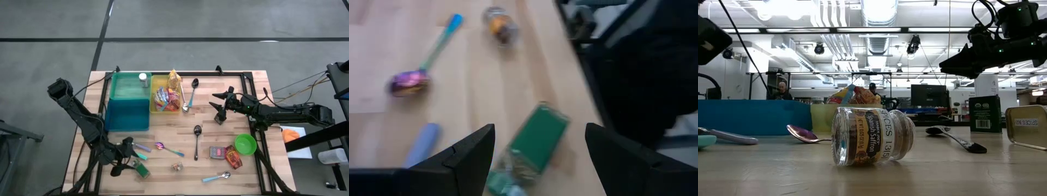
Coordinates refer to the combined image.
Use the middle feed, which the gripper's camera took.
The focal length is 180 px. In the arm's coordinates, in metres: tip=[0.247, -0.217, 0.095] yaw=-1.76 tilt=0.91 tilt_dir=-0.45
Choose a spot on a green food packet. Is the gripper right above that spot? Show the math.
Green food packet: pixel (536, 143)
Spot straight below the gripper: (513, 154)
Offset right in the picture ≈ 0.024 m
Offset up in the picture ≈ 0.013 m
Picture right, in the arm's axes = (cos(yaw), sin(yaw)) = (cos(-1.76), sin(-1.76)) = (-0.188, -0.982)
Picture up, in the arm's axes = (-sin(yaw), cos(yaw)) = (0.982, -0.188)
Move = offset right × picture right + offset up × picture up = 0.024 × (-0.188, -0.982) + 0.013 × (0.982, -0.188) = (0.008, -0.026) m
New position = tip + move = (0.247, -0.217) + (0.008, -0.026) = (0.255, -0.243) m
Distance to move = √(0.008² + (-0.026)²) = 0.027 m
Lined up (within 0.02 m)? 0.027 ≥ 0.02, so no
